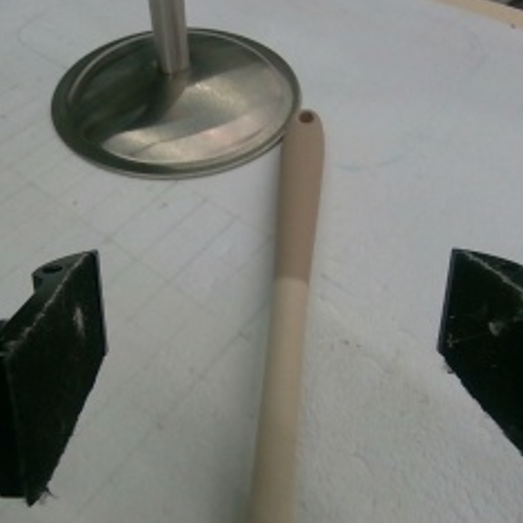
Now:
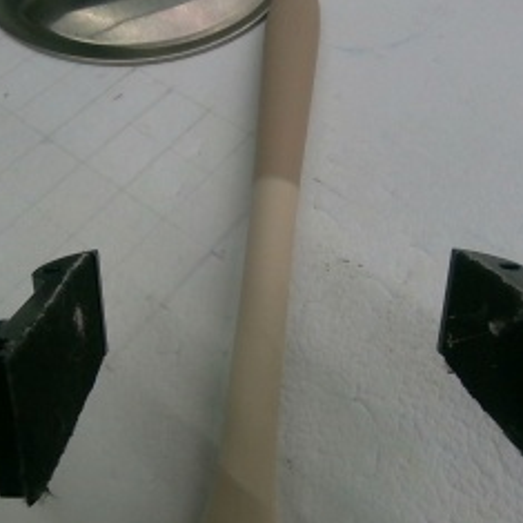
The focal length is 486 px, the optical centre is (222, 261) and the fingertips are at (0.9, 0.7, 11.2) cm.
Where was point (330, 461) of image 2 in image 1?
[336, 505]
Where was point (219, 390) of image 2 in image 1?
[247, 445]
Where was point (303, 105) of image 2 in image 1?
[312, 214]
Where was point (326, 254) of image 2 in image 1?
[330, 337]
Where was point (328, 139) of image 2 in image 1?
[332, 241]
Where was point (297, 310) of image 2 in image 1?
[308, 381]
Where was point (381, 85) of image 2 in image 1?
[374, 197]
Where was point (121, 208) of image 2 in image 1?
[167, 297]
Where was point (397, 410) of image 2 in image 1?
[389, 464]
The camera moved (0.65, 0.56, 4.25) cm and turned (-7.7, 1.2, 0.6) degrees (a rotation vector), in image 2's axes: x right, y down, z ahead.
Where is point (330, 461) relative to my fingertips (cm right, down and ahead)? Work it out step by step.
Match in image 1: (336, 505)
Lens distortion: small
Corrected for the turn = (336, 505) rotated by (7.7, -1.2, -0.6) degrees = (321, 426)
Disparity in y = 426 - 461 = -35 px
Pixels from centre = 426 - 261 = 165 px
Depth = (focal length × move down - pixels from centre × move ahead) / disparity = (486 × 0.56 - 165 × 4.25) / (-35) = (272.16 - 701.25) / (-35) = -429.09 / (-35) = 12.3 cm
Right of the camera = (x - centre x) × depth / focal length = (330 - 222) × 12.3 / 486 = 2.7 cm
Down from the camera = (y - centre y) × depth / focal length = (461 - 261) × 12.3 / 486 = 5.1 cm
Offset = (right, down, depth) - fingertips = (2.7, 5.1, 12.3) - (0.9, 0.7, 11.2) = (1.8, 4.4, 1.1) cm
Is that point where the fingertips would close? no
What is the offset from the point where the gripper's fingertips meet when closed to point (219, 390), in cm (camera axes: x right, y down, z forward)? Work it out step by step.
Match in image 1: (247, 445)
Lens distortion: small
Corrected for the turn = (247, 445) rotated by (7.7, -1.2, -0.6) degrees = (238, 373)
Disparity in x = 238 - 219 = 19 px
Pixels from centre = 238 - 222 = 16 px
Depth = (focal length × move right - pixels from centre × move ahead) / disparity = (486 × 0.65 - 16 × 4.25) / 19 = (315.9 - 68) / 19 = 247.9 / 19 = 13.0 cm
Right of the camera = (x - centre x) × depth / focal length = (219 - 222) × 13.0 / 486 = -0.1 cm
Down from the camera = (y - centre y) × depth / focal length = (390 - 261) × 13.0 / 486 = 3.5 cm
Offset = (right, down, depth) - fingertips = (-0.1, 3.5, 13.0) - (0.9, 0.7, 11.2) = (-1.0, 2.8, 1.8) cm
Is that point where the fingertips would close? no
